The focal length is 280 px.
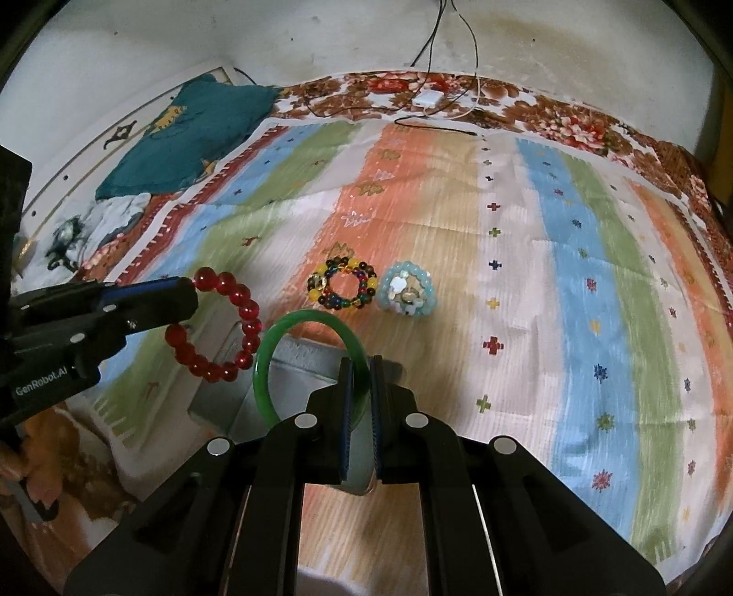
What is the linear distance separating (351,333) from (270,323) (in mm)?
185

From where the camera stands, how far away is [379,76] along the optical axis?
0.770m

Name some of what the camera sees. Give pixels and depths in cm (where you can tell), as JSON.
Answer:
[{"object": "green bangle", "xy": [263, 367]}, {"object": "grey box", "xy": [220, 394], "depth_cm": 18.3}]

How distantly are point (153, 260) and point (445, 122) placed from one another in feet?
2.353

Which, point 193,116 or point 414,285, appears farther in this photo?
point 193,116

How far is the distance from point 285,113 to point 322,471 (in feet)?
3.140

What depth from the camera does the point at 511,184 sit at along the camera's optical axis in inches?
16.23

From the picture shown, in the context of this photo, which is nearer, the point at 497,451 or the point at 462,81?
the point at 497,451

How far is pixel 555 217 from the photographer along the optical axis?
34.5cm

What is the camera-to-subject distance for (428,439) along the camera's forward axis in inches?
2.75

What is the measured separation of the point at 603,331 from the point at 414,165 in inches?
16.09

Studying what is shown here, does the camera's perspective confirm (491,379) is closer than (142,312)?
No

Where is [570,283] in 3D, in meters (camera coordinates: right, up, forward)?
(0.251, 0.021, 0.280)

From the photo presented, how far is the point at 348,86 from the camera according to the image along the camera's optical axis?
77.5 centimetres

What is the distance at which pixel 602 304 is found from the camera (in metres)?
0.259

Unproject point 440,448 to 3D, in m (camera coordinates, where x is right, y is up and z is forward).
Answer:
(0.020, -0.040, 0.066)

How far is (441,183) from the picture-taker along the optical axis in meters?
0.420

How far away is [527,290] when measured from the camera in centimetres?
28.4
